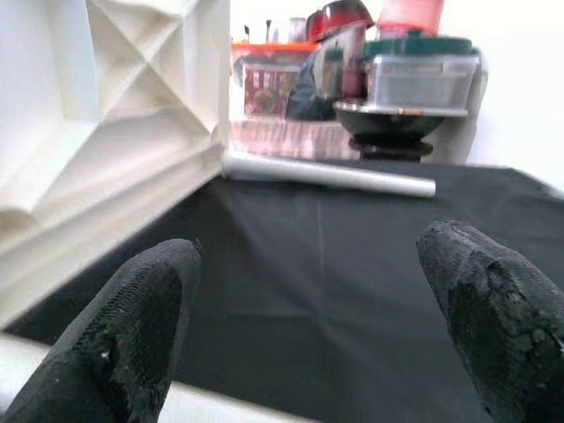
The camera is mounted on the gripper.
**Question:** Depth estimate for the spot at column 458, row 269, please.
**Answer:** 3.2 inches

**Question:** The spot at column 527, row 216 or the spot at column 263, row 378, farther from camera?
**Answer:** the spot at column 527, row 216

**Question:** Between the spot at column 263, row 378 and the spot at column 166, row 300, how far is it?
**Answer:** 6.7 inches

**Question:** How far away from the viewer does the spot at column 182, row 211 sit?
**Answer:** 18.2 inches

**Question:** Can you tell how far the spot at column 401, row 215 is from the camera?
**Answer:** 19.6 inches

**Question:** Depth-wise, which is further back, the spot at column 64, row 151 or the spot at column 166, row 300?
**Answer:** the spot at column 64, row 151

